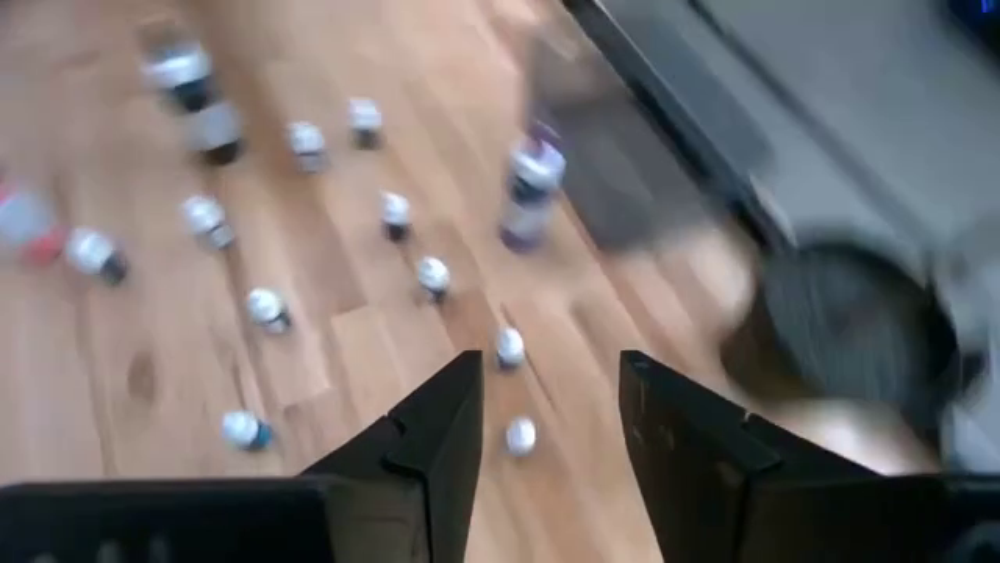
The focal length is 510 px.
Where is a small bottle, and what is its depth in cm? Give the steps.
Position in the image: (96, 257)
Endpoints: (89, 273), (106, 236)
Apparent size = √((106 − 89)² + (273 − 236)²) = 41 px
True size ≈ 2.7 cm
Distance from the camera = focal length × true size / apparent size = 510 × 2.7 / 41 = 33.6 cm
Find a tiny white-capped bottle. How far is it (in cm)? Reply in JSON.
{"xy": [266, 305], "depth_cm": 32.4}
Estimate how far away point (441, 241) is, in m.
0.403
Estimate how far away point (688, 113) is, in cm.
49.1
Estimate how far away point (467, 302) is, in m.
0.380
